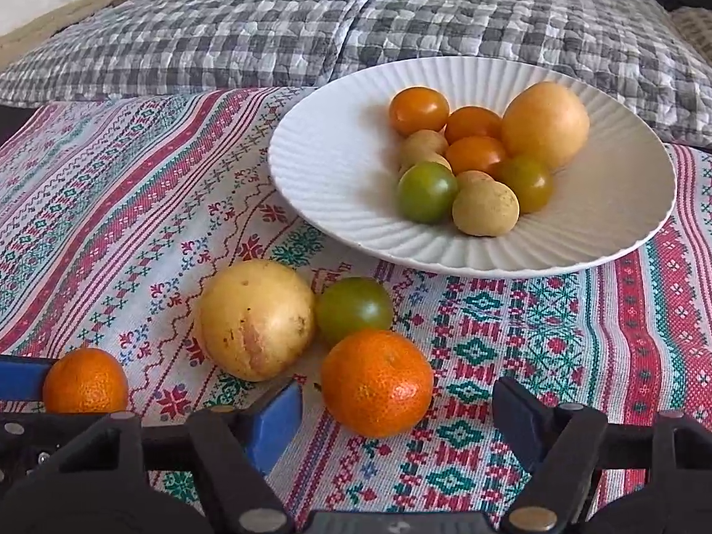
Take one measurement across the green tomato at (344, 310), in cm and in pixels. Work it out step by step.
True span ≈ 2.9 cm
Endpoints: (316, 319), (390, 296)
Span in pixels = √((390 − 316)² + (319 − 296)²) = 77 px
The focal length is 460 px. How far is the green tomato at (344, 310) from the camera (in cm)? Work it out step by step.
Distance = focal length × true span ÷ span in pixels = 460 × 2.9 ÷ 77 = 17.3 cm
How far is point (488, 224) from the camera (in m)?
0.190
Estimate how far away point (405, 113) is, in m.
0.249
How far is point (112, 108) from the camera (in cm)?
36.1
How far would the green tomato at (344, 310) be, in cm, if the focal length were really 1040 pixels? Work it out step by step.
Distance = focal length × true span ÷ span in pixels = 1040 × 2.9 ÷ 77 = 39.2 cm
